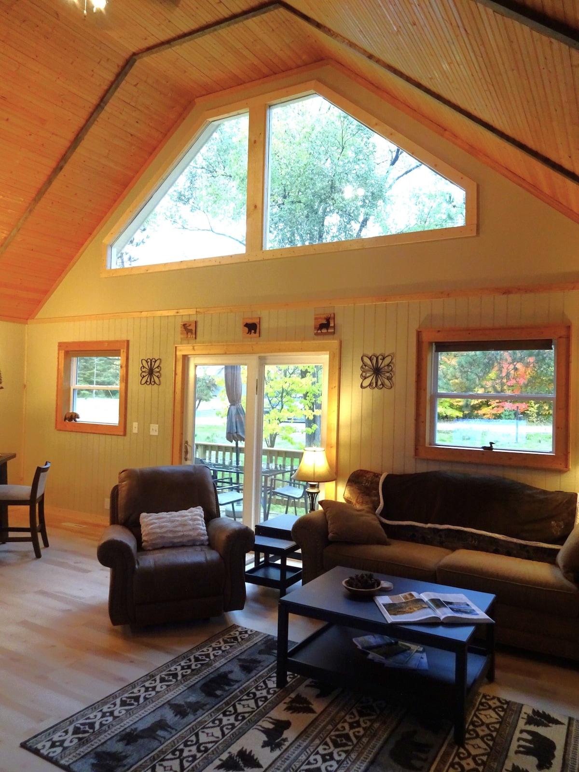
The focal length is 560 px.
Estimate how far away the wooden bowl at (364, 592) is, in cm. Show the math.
Edge pixels: (342, 584), (393, 586)
Physical size ≈ 27.0 cm
Size in pixels = sqrt((393 - 342)^2 + (586 - 584)^2) = 51 px
Depth = focal length * physical size / size in pixels = 560 * 27.0 / 51 = 296.5 cm
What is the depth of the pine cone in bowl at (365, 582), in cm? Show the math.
Edge pixels: (345, 581), (380, 581)
Physical size ≈ 19.1 cm
Size in pixels = 380 - 345 = 35 px
Depth = focal length * physical size / size in pixels = 560 * 19.1 / 35 = 305.6 cm
